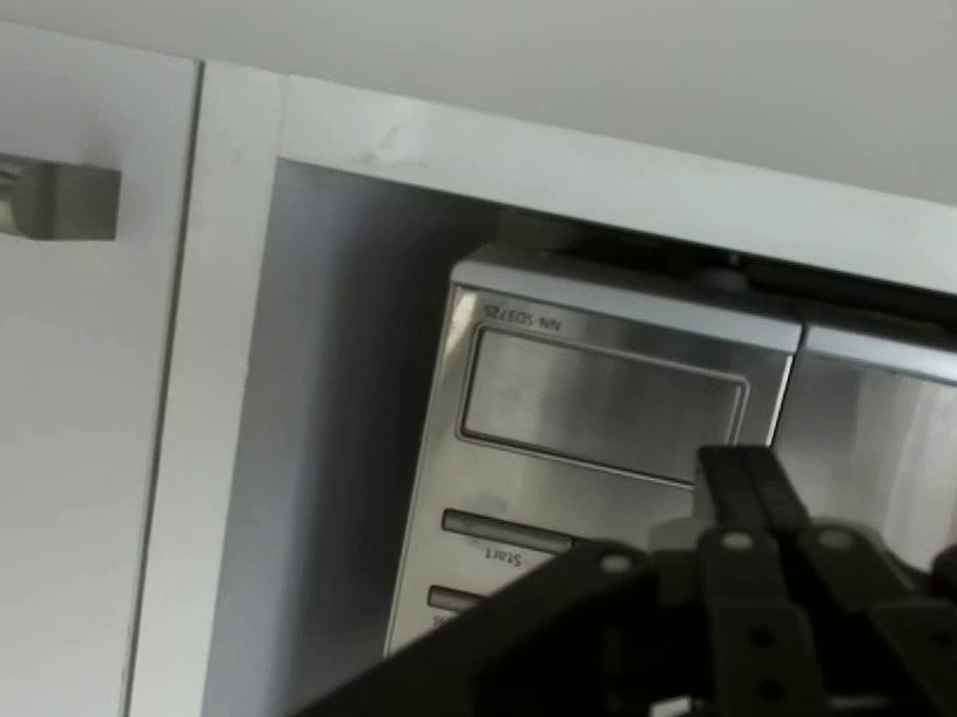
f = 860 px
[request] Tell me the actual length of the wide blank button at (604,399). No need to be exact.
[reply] 7 cm
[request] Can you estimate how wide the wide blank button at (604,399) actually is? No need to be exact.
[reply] 3 cm
